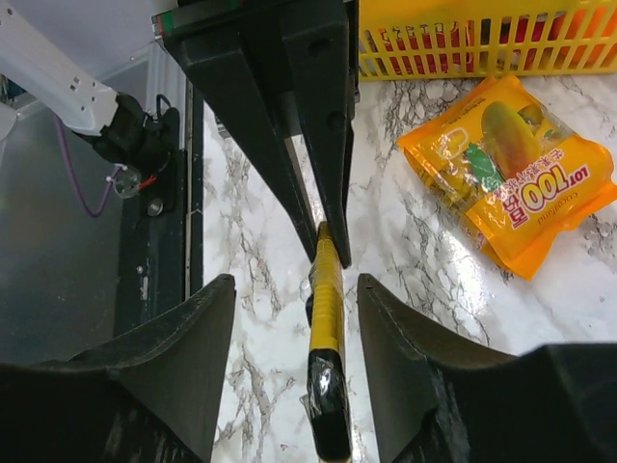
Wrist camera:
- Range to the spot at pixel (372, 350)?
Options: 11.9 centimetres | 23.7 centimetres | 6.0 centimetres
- 11.9 centimetres
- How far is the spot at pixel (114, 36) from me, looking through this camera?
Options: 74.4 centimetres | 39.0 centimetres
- 74.4 centimetres
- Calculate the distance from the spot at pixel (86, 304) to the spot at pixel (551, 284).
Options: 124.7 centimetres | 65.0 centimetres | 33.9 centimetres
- 65.0 centimetres
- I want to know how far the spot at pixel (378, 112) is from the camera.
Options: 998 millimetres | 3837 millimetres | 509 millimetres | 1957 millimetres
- 509 millimetres
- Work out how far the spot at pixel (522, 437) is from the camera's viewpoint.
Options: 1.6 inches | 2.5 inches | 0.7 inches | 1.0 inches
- 1.6 inches
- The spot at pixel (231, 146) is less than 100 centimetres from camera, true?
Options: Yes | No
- Yes
